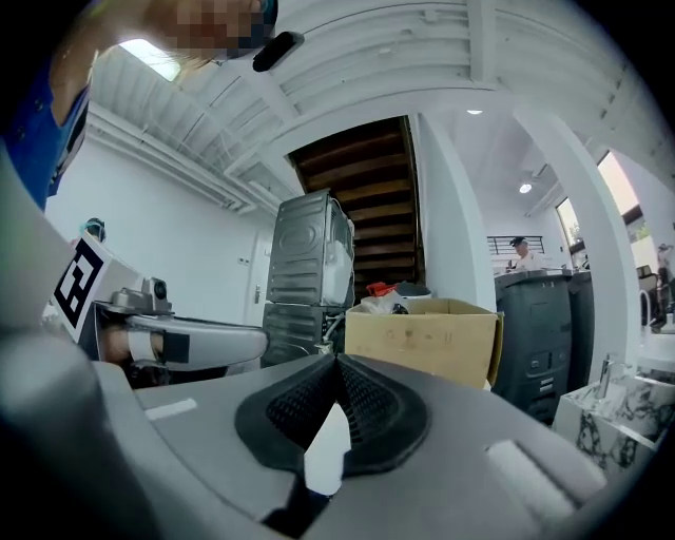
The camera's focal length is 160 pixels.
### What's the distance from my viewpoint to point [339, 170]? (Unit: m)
1.659 m

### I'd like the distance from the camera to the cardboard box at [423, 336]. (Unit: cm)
44.7 cm

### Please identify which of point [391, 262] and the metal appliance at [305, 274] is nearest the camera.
the metal appliance at [305, 274]

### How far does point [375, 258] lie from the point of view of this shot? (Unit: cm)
246.3 cm

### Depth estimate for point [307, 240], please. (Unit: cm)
108.2 cm

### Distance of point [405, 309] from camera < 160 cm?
yes

